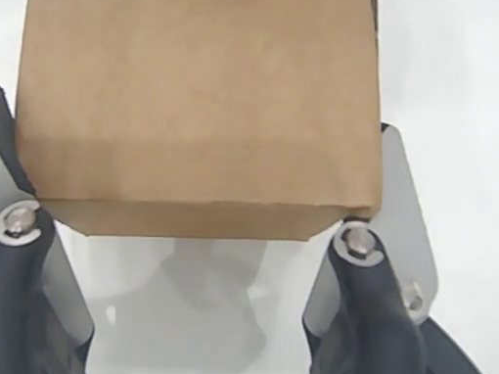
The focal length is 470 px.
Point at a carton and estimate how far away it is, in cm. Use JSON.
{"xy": [197, 33], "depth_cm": 10.5}
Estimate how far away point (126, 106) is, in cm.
9.8
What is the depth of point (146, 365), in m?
0.159
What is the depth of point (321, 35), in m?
0.106
